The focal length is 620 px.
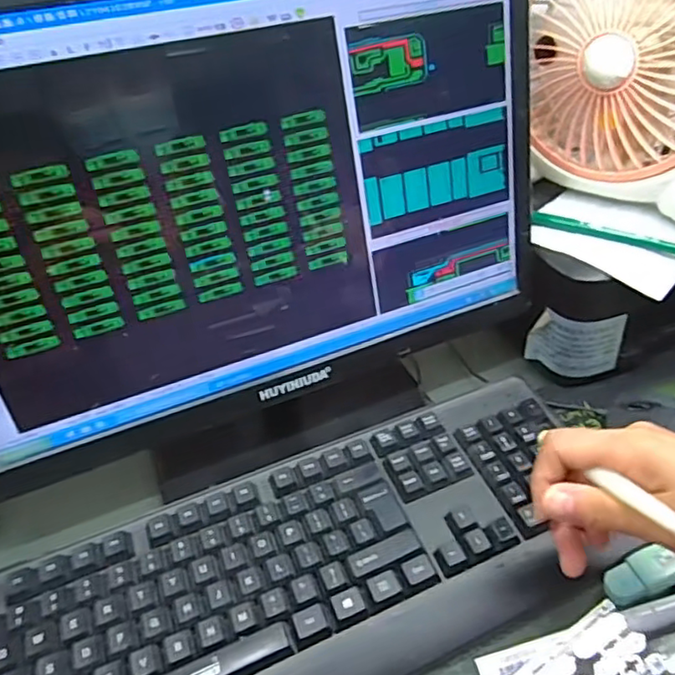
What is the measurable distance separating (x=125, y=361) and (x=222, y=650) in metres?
0.415

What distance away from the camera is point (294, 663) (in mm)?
365

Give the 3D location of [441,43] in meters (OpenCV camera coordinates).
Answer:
(0.080, -0.226, 0.456)

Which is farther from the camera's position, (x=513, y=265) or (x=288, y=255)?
(x=513, y=265)

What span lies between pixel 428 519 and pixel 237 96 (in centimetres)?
67.1

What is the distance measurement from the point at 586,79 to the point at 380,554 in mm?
393

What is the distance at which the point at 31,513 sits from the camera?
0.489m

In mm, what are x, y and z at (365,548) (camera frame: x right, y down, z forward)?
(19, 135, 402)

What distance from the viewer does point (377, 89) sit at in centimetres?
40.1

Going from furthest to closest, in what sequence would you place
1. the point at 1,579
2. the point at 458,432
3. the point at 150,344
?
1. the point at 150,344
2. the point at 458,432
3. the point at 1,579

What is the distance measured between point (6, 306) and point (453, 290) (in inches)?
12.34

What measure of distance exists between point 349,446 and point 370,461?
0.066 feet

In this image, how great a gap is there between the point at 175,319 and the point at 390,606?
443 mm

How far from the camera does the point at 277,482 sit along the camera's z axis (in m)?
0.441

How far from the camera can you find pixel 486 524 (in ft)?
1.348

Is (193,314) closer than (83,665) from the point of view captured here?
No

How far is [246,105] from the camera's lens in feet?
2.848

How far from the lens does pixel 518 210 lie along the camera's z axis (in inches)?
18.92

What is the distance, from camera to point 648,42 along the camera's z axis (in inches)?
19.11

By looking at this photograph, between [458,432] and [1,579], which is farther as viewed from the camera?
[458,432]

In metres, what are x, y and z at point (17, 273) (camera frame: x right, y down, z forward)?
(-0.189, -0.039, 0.377)

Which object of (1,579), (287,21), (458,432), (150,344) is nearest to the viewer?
(287,21)

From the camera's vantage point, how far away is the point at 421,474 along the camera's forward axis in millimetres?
439
